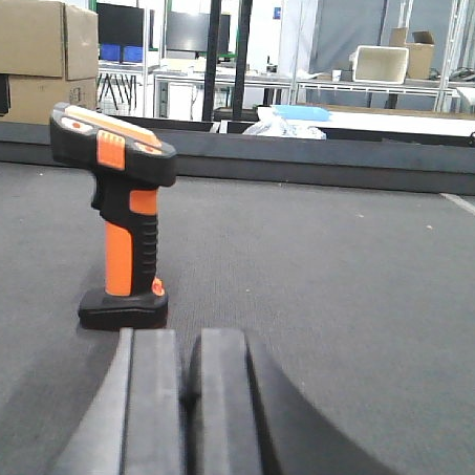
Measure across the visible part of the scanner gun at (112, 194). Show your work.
Physical size ≈ 17.6 cm
Edge pixels: (112, 117), (112, 327)
Size in pixels = 327 − 117 = 210 px
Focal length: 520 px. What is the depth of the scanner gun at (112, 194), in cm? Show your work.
Depth = focal length × physical size ÷ size in pixels = 520 × 17.6 ÷ 210 = 43.6 cm
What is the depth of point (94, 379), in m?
0.384
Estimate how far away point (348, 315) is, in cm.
49.7
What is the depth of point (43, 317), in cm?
46.5
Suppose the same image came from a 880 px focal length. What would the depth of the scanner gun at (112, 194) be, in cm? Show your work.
Depth = focal length × physical size ÷ size in pixels = 880 × 17.6 ÷ 210 = 73.8 cm
